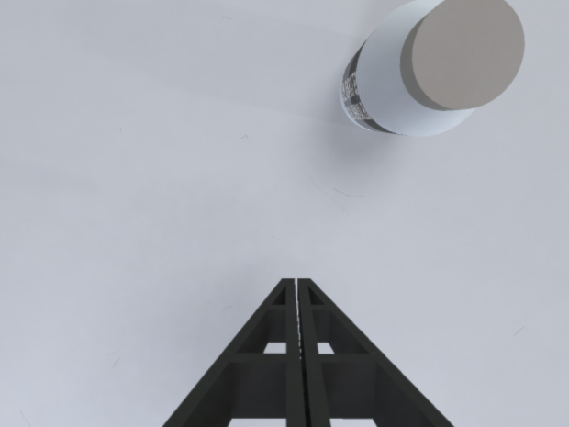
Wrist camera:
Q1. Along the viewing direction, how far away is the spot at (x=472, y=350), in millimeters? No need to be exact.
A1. ~247 mm

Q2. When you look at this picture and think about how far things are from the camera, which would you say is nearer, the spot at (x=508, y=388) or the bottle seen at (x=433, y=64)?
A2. The bottle seen at (x=433, y=64)

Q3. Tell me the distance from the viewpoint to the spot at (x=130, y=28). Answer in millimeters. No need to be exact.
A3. ~209 mm

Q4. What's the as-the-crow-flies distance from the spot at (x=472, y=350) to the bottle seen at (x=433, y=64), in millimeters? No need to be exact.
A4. ~216 mm

